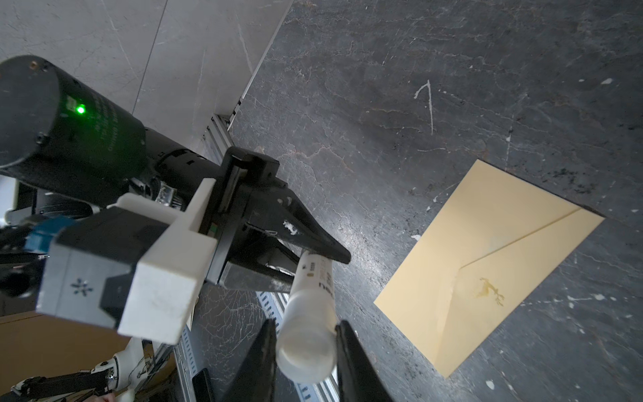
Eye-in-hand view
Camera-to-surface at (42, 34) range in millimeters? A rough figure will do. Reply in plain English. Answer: The image puts the surface at (42, 34) at a depth of 386 mm.
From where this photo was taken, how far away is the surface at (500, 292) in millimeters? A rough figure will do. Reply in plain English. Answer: The camera sees the surface at (500, 292) at a depth of 242 mm.
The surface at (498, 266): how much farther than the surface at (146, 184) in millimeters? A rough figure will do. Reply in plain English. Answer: The depth offset of the surface at (498, 266) relative to the surface at (146, 184) is 82 mm.
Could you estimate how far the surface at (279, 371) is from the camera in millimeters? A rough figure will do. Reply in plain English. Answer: The range from the camera to the surface at (279, 371) is 425 mm.
